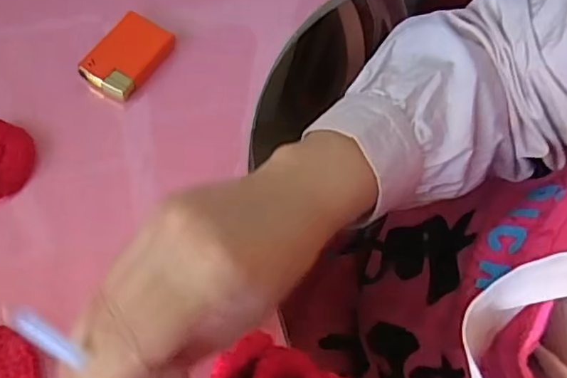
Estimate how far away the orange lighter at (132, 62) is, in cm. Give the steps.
Edge pixels: (157, 24), (95, 89)
Physical span ≈ 5.8 cm
Span in the image = √((157 − 95)² + (89 − 24)²) = 90 px
Focal length ≈ 560 px
Depth = focal length × physical span / span in the image = 560 × 5.8 / 90 = 36.1 cm
